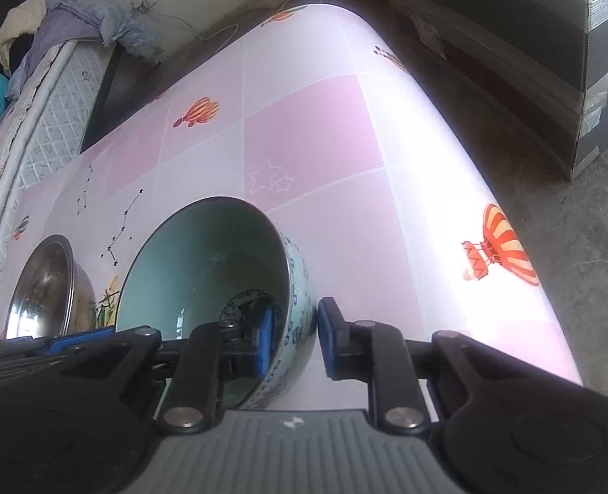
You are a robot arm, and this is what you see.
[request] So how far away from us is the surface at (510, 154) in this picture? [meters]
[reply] 0.647
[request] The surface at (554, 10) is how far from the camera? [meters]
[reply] 0.308
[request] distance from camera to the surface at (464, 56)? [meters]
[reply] 0.627
